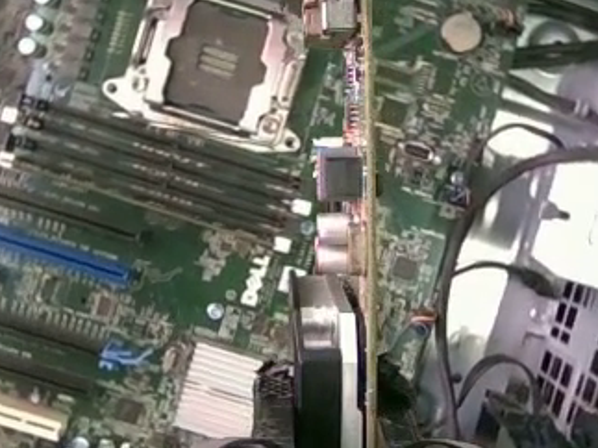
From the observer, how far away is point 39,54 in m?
0.36

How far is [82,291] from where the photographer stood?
1.239ft

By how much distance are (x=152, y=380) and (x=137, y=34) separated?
7.02 inches

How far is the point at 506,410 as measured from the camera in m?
0.32

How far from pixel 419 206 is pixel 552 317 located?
0.10 meters

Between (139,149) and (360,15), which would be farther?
(139,149)

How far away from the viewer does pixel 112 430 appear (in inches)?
15.19

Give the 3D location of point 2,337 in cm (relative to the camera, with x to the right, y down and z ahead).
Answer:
(-15.4, 5.9, 38.0)

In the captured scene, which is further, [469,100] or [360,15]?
[469,100]

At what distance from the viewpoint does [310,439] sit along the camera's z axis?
0.13 m

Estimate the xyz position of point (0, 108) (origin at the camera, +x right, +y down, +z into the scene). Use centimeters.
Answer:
(-15.2, -5.9, 36.7)

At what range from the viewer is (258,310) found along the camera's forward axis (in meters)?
0.38

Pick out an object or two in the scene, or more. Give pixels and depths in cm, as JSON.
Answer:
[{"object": "motherboard", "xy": [78, 208], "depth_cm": 37.3}]

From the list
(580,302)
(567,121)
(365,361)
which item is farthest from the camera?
(567,121)

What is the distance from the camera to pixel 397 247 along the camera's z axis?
14.98 inches

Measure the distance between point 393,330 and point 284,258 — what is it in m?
0.07

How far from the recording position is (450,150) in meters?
0.38

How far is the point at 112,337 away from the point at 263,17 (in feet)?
0.60
